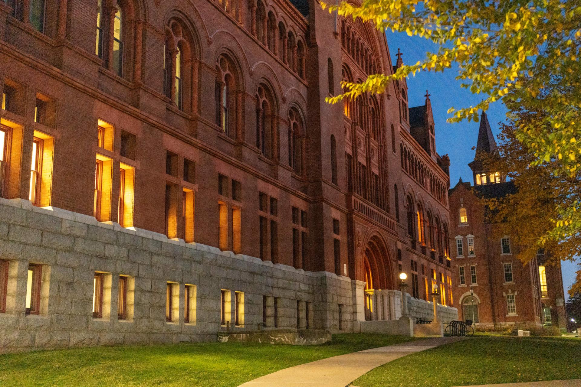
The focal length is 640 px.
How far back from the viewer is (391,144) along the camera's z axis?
2082 inches

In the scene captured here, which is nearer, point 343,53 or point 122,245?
point 122,245

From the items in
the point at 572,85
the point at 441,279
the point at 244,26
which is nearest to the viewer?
the point at 572,85

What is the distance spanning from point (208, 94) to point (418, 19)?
641 inches

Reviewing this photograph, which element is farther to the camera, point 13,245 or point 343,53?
point 343,53

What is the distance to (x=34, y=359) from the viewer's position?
1503 centimetres

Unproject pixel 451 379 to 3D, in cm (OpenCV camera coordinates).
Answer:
(363, 422, 1452)

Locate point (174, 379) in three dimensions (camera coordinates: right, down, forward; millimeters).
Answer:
(-2485, 3985, 13695)

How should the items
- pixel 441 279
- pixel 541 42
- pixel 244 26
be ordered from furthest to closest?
pixel 441 279 → pixel 244 26 → pixel 541 42

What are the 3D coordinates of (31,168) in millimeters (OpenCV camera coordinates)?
(-7327, -697, 18125)

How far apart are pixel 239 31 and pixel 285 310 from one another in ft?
45.5

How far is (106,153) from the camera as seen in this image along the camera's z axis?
824 inches

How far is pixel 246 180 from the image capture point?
2991 cm

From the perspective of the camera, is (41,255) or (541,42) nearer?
(541,42)

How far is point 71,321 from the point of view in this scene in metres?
18.2

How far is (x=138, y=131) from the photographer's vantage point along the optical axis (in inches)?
895

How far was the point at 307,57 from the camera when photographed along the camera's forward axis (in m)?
39.1

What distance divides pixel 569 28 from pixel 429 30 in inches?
111

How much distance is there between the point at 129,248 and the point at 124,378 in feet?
26.8

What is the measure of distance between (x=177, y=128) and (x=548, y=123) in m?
15.3

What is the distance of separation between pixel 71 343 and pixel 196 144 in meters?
10.3

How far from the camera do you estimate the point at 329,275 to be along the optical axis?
36.3m

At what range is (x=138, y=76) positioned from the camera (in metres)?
23.3
